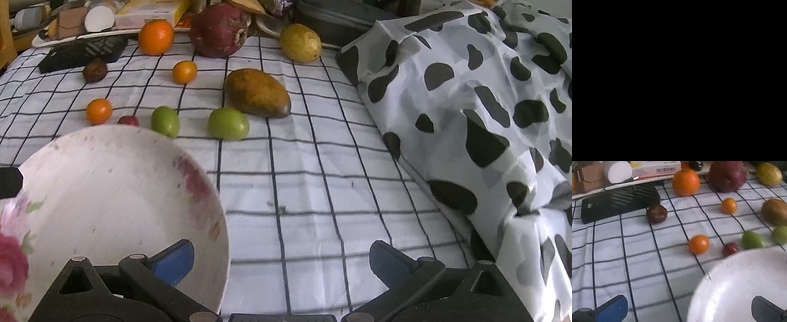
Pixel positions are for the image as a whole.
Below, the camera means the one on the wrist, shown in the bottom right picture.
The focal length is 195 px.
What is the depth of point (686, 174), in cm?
32.9
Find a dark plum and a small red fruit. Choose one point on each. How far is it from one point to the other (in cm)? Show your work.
Dark plum: at (657, 213), depth ≈ 29.2 cm
Small red fruit: at (731, 248), depth ≈ 25.7 cm
Gap across the image ≈ 11.9 cm
Depth gap = 29.2 - 25.7 = 3.5 cm
Straight-line distance = sqrt(gap across the image^2 + depth gap^2) = sqrt(11.9^2 + 3.5^2) = 12.4 cm
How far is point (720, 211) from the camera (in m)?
0.333
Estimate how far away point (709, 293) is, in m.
0.204
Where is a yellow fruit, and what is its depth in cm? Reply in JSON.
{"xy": [769, 174], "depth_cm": 38.0}
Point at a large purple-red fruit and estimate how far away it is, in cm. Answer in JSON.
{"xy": [727, 174], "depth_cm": 33.2}
